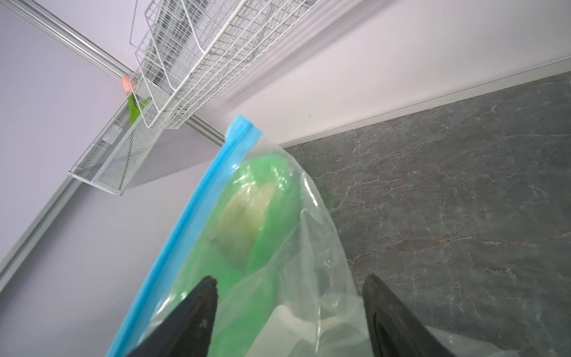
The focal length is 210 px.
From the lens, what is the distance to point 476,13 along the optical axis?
25.2 cm

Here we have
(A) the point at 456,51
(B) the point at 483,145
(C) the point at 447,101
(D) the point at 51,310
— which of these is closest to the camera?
(B) the point at 483,145

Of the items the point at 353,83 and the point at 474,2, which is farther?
the point at 353,83

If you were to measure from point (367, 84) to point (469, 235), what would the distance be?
0.279 metres

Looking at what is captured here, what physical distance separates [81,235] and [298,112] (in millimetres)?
625

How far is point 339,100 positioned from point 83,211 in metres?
0.689

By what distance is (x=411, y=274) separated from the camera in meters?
0.265

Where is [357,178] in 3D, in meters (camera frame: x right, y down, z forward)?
(0.135, -0.001, 0.389)

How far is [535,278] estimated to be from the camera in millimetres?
195

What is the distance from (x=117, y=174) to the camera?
489 millimetres

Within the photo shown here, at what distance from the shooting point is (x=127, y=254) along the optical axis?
60.5cm

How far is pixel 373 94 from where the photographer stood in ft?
1.329

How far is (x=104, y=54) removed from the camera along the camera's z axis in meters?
0.575

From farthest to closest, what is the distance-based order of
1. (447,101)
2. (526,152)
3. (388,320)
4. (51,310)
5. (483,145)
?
1. (51,310)
2. (447,101)
3. (483,145)
4. (526,152)
5. (388,320)

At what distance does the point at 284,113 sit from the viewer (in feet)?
1.815

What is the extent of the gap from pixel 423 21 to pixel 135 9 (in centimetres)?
52.2

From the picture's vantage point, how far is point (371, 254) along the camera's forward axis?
311mm

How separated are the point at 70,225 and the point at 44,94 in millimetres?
309

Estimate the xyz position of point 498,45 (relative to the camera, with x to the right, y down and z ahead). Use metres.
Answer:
(0.284, -0.165, 0.269)

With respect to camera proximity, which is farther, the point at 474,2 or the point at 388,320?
the point at 474,2

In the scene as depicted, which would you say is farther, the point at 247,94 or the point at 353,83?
the point at 247,94

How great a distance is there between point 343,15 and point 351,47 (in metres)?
0.048

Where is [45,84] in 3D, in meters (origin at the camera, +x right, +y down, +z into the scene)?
(-0.596, -0.218, 0.523)
